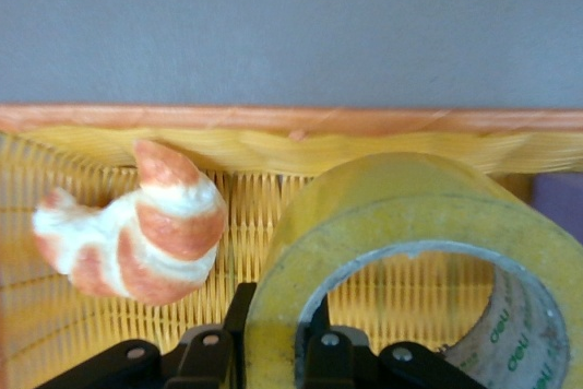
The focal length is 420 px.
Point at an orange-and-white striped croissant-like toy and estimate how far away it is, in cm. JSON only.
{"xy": [138, 224], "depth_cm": 21.2}
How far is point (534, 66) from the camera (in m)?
0.25
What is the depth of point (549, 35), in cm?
24.3
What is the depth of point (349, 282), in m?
0.26
